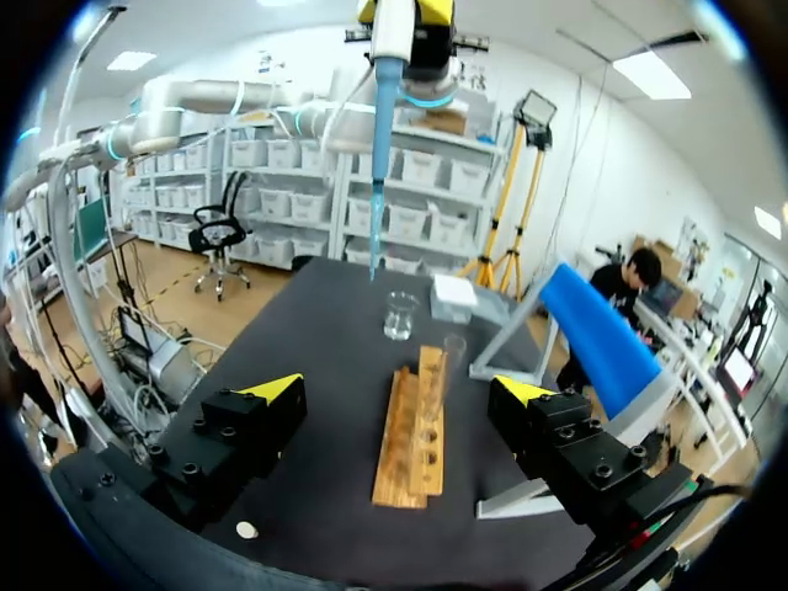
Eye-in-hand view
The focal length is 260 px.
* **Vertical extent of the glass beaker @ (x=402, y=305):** 8.0 centimeters
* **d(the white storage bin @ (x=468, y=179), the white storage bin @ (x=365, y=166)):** 75.8 centimeters
